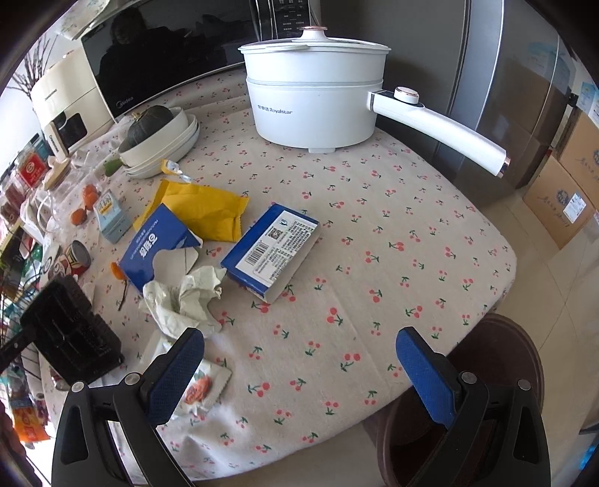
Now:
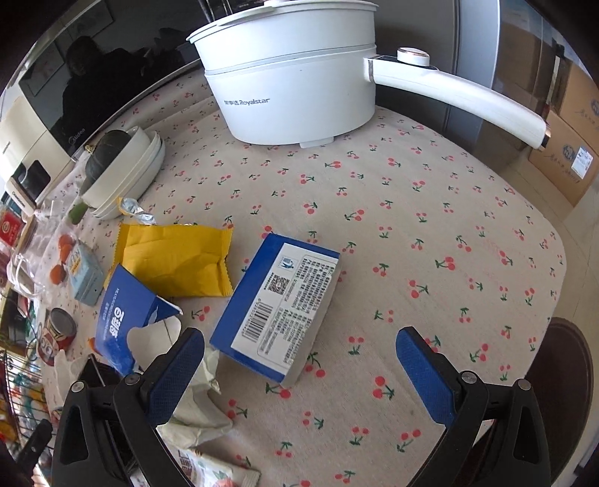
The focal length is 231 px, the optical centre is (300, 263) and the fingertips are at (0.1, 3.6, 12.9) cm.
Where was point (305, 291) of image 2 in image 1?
[292, 239]
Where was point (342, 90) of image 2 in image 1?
[347, 114]
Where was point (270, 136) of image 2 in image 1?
[288, 140]
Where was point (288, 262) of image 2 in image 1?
[284, 222]
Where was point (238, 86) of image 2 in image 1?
[271, 97]
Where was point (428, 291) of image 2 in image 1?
[379, 260]
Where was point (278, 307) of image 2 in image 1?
[272, 246]
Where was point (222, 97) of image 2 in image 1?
[256, 102]
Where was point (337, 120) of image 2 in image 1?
[340, 136]
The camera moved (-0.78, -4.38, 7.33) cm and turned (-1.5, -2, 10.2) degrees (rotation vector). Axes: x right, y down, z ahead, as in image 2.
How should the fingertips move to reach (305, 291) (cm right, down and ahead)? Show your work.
Match in image 1: (292, 239)
Lens distortion: small
With the camera's turn undone = (292, 239) rotated by (1.5, 2, -10.2) degrees = (295, 234)
Parallax in y = 234 − 291 = -57 px
Pixels from centre = 234 − 263 = -29 px
Depth = (focal length × move down − pixels from centre × move ahead) ÷ parallax = (231 × (-4.38) − (-29) × 7.33) ÷ (-57) = (-1011.78 − (-212.57)) ÷ (-57) = -799.21 ÷ (-57) = 14.0 cm
Right of the camera = (x − centre x) × depth ÷ focal length = (305 − 300) × 14.0 ÷ 231 = 0.3 cm
Down from the camera = (y − centre y) × depth ÷ focal length = (291 − 263) × 14.0 ÷ 231 = 1.7 cm
From the fingertips = (right, down, depth) − fingertips = (0.3, 1.7, 14.0) − (0.1, 3.6, 12.9) = (0.2, -1.9, 1.1) cm
Between the fingers? no
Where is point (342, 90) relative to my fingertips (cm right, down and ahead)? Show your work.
Match in image 1: (347, 114)
Lens distortion: too large to triangulate
Estimated depth ≈ 19.0 cm
Right of the camera ≈ 4.4 cm
Down from the camera ≈ -18.2 cm
From the fingertips = (right, down, depth) − fingertips = (4.4, -18.2, 19.0) − (0.1, 3.6, 12.9) = (4.3, -21.8, 6.1) cm
Between the fingers? no
